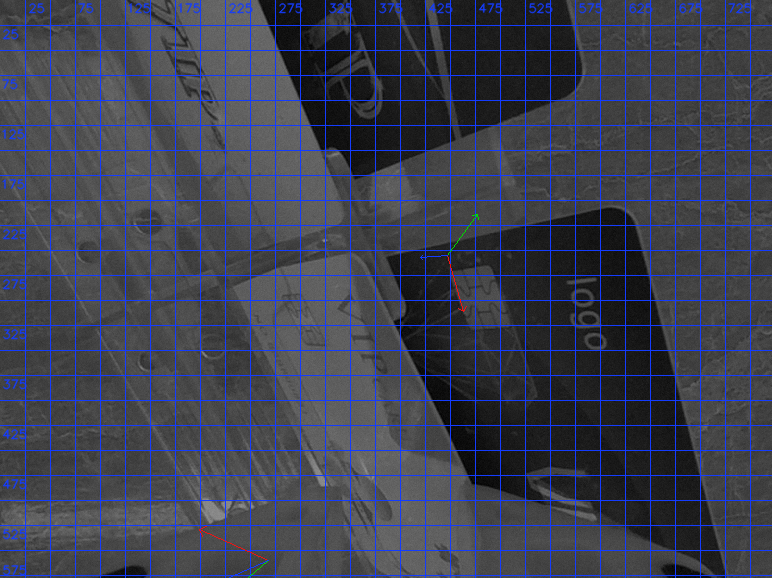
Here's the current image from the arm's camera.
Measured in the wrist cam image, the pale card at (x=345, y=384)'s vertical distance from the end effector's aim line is 1.4 centimeters up.
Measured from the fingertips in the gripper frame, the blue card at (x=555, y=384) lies 2.5 centimeters right, 2.5 centimeters up and 0.3 centimeters forward.
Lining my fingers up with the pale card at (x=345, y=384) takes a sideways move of 1.1 centimeters left.
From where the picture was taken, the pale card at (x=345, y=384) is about 10.4 centimeters away.
